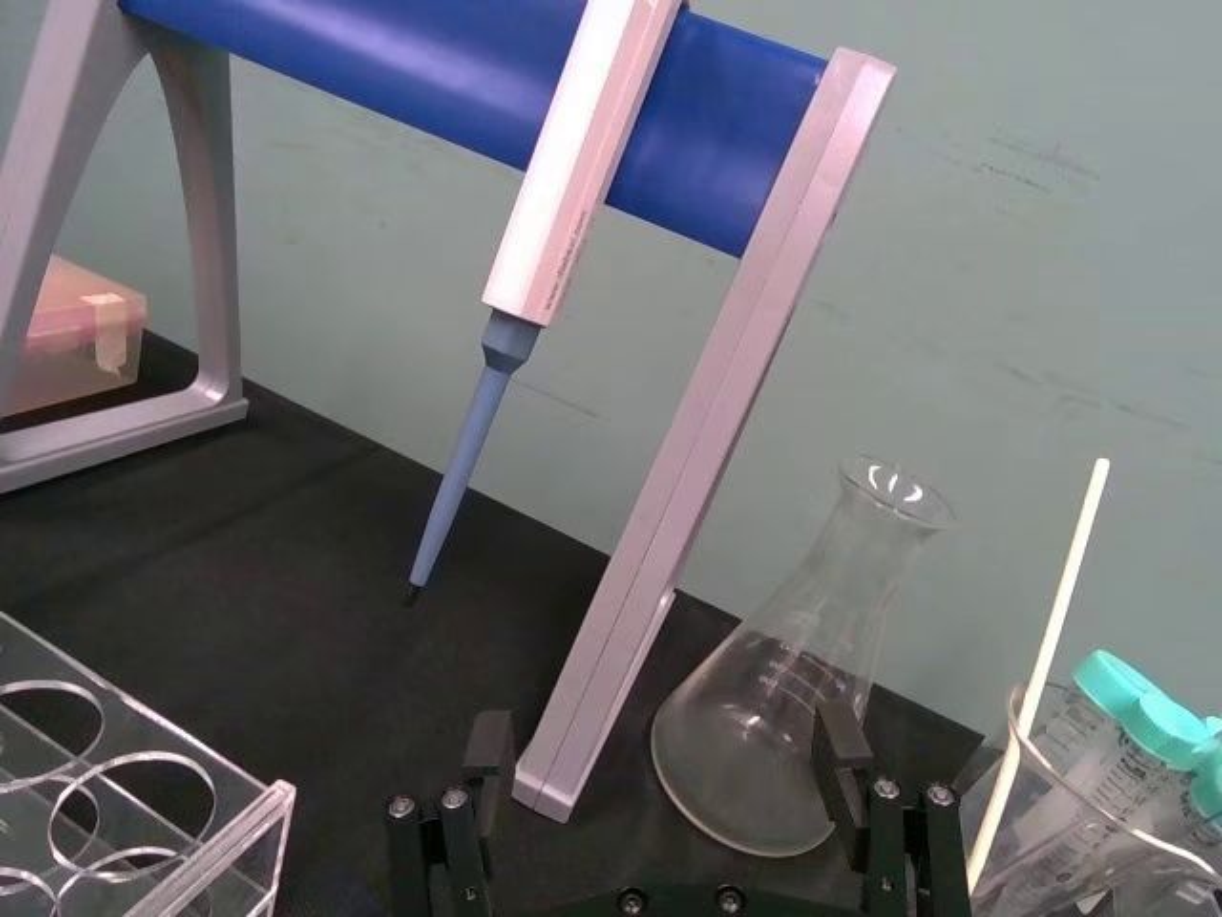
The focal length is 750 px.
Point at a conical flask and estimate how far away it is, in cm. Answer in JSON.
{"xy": [736, 726], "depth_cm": 27.6}
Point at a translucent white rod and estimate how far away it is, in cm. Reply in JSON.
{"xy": [1079, 543], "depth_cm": 28.8}
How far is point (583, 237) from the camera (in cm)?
24.2
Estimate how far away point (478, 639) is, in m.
0.350
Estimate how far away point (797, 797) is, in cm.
27.1
